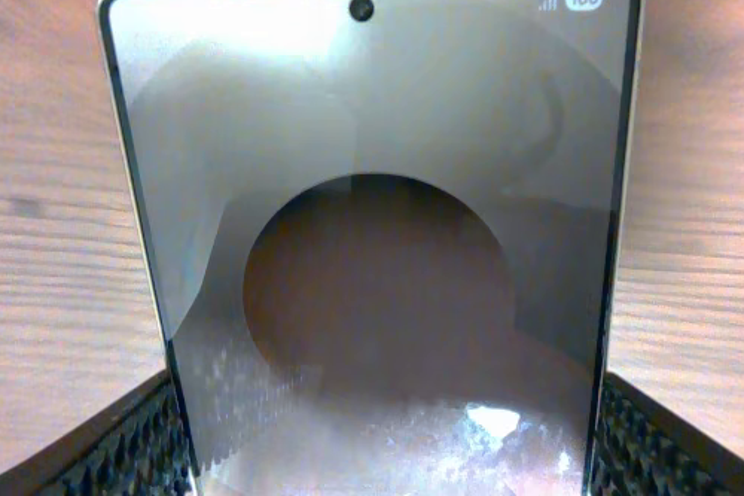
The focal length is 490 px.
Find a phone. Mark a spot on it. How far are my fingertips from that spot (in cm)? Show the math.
Where the fingertips would meet: pixel (394, 400), depth ≈ 9.5 cm
Phone: pixel (374, 113), depth ≈ 6.6 cm
Forward = object depth - fingertip depth = 6.6 - 9.5 = -2.9 cm
Right of the fingertips ≈ -0.2 cm
Down from the fingertips ≈ -4.9 cm
Total distance = √(forward² + right² + down²) = √((-2.9)² + (-0.2)² + (-4.9)²) = 5.7 cm
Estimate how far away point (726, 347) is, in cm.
12.7
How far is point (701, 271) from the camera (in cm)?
12.2
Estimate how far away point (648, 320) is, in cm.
12.5
